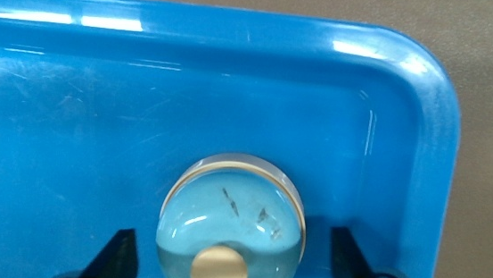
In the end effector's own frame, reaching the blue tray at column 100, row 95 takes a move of 6.1 centimeters to the left, 6.7 centimeters up and 0.2 centimeters forward.
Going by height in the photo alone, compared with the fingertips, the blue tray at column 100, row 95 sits higher.
